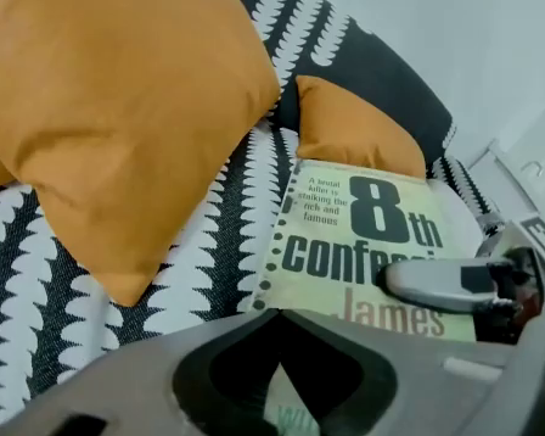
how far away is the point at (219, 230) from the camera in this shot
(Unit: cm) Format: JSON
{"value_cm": 16.2}
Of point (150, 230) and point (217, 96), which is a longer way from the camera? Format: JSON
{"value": "point (217, 96)"}
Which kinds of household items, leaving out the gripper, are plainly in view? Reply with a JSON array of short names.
["cushion", "book", "patterned fabric"]
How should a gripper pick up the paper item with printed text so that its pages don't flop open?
Pinch it firmly by the spine
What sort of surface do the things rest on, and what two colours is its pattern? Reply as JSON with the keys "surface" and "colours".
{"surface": "patterned fabric", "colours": ["black", "white"]}
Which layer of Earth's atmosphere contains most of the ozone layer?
The stratosphere
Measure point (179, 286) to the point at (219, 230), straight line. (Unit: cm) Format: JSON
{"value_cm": 5.9}
